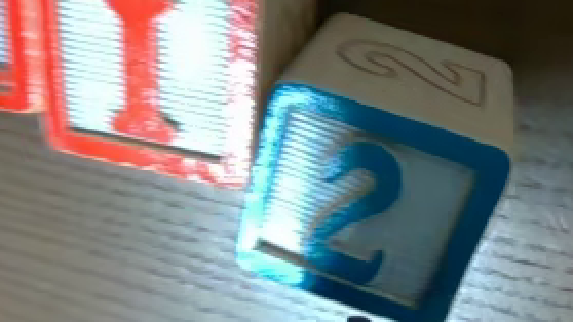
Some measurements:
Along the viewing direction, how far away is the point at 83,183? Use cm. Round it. 13 cm.
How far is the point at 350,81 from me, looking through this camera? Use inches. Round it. 3 in.
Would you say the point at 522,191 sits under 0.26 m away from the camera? Yes.
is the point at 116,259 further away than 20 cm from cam No.
